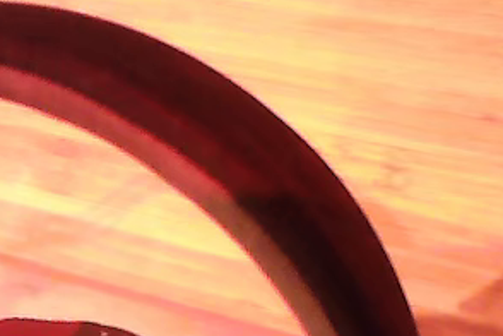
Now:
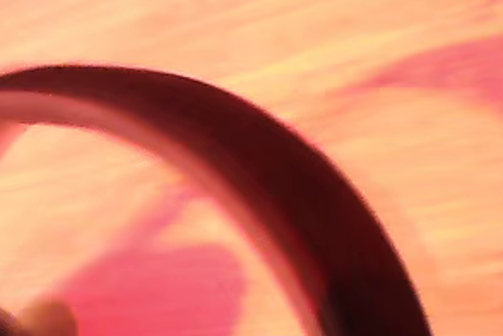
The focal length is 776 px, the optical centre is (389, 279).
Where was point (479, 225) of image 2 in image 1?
out of view
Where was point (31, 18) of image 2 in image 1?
out of view
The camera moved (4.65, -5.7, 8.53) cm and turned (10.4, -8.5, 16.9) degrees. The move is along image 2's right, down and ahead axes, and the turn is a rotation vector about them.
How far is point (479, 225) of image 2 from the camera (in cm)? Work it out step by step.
Match in image 1: out of view, so can't triangulate
Estimated depth ≈ 17.6 cm
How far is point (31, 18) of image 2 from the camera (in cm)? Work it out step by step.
Match in image 1: out of view, so can't triangulate
Estimated depth ≈ 29.0 cm
